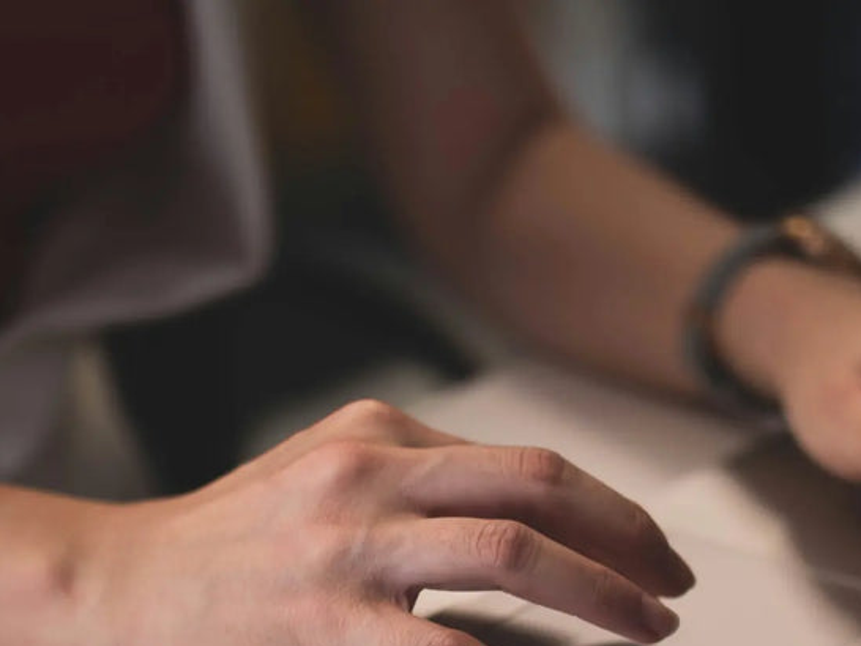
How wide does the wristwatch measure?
Around 6.6 cm across.
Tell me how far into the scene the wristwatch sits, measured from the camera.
Roughly 90.3 cm from the viewpoint.
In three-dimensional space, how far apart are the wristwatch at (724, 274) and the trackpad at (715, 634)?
Just about 21.8 cm.
